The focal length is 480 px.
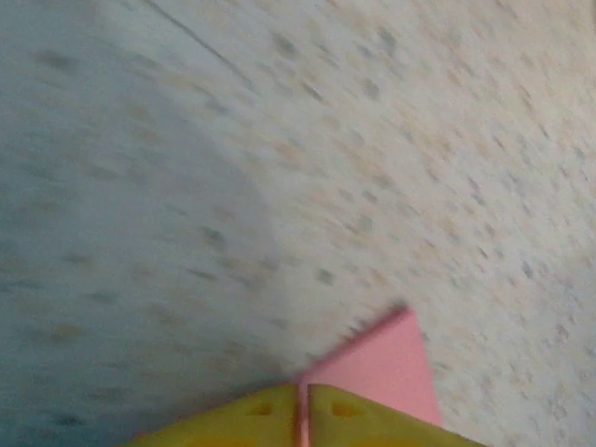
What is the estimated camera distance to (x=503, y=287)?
0.132m

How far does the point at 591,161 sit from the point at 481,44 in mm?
65

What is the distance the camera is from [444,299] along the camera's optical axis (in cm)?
11.9

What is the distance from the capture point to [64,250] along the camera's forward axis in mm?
70

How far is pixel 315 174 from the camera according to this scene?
0.312ft

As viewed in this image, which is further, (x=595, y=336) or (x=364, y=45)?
(x=595, y=336)

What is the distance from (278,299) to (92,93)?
48 millimetres

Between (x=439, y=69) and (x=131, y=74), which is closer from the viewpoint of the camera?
(x=131, y=74)

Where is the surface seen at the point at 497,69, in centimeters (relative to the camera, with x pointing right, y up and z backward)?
(5.3, 4.1, -12.6)

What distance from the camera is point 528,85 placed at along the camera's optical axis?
134mm

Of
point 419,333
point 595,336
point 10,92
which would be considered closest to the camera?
point 10,92

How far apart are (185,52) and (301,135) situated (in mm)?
26

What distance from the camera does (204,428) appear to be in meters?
0.071

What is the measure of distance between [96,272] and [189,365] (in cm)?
2.3

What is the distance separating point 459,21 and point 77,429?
11.9cm

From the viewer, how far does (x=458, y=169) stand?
0.391 feet

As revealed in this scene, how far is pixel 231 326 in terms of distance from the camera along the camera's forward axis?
0.283 ft

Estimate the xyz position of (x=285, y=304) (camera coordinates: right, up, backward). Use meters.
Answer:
(-0.002, -0.016, -0.092)

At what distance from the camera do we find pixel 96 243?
2.87 inches

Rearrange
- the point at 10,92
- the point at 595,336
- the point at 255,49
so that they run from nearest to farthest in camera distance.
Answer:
the point at 10,92 < the point at 255,49 < the point at 595,336

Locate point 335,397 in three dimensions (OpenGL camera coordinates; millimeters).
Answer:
(7, -30, -82)

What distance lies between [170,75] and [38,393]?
53 millimetres

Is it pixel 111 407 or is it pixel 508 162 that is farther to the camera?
pixel 508 162
